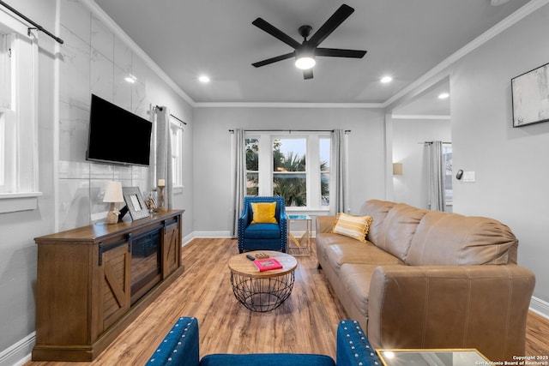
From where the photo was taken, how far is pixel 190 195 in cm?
477

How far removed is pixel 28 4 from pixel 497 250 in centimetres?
349

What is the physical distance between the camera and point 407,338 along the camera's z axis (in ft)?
4.26

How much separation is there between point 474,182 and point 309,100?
303 centimetres

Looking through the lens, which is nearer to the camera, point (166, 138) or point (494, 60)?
point (494, 60)

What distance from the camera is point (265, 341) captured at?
1741 millimetres

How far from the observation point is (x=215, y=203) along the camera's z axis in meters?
4.89

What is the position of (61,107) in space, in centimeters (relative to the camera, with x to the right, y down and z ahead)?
(-171, -60, 189)

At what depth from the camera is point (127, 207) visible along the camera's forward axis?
2.32 metres

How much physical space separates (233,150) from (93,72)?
2.74 metres

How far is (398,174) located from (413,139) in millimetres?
961

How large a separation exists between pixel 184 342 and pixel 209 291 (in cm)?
190

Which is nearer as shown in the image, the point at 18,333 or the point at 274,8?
the point at 18,333

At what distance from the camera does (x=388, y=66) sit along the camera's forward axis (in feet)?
11.0

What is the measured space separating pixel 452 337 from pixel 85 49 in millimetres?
3487

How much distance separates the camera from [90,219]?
219 centimetres

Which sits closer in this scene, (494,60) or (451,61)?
(494,60)

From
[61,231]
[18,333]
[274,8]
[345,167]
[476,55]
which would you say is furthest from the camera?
[345,167]

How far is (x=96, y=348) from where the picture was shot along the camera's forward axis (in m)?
1.60

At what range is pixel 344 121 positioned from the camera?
4.93 m

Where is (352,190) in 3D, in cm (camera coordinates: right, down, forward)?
(164, 16, 493)

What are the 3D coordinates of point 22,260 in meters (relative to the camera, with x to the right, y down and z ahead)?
(-1.69, 0.52, 1.59)

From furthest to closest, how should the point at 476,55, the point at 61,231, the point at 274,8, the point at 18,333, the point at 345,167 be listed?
the point at 345,167 → the point at 476,55 → the point at 274,8 → the point at 61,231 → the point at 18,333
